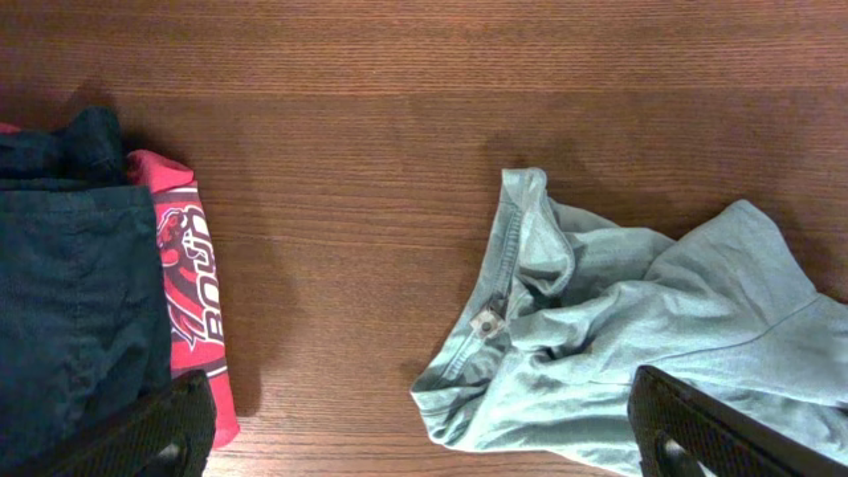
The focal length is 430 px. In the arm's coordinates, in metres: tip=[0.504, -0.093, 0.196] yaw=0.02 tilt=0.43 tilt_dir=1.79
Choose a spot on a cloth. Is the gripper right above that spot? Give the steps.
Cloth: at (604, 298)
Going straight down, the gripper lands at: (449, 276)
Error right in the picture ≈ 0.093 m
Error up in the picture ≈ -0.006 m
Picture right, in the arm's axes = (cos(yaw), sin(yaw)) = (cos(0.02), sin(0.02)) = (1.000, 0.020)
Picture up, in the arm's axes = (-sin(yaw), cos(yaw)) = (-0.020, 1.000)
Move = error right × picture right + error up × picture up = 0.093 × (1.000, 0.020) + (-0.006) × (-0.020, 1.000) = (0.093, -0.004) m
Target = tip + move = (0.504, -0.093) + (0.093, -0.004) = (0.597, -0.097) m
Distance to move = √(0.093² + (-0.004)²) = 0.093 m
Lined up (within 0.02 m)? 0.093 ≥ 0.02, so no
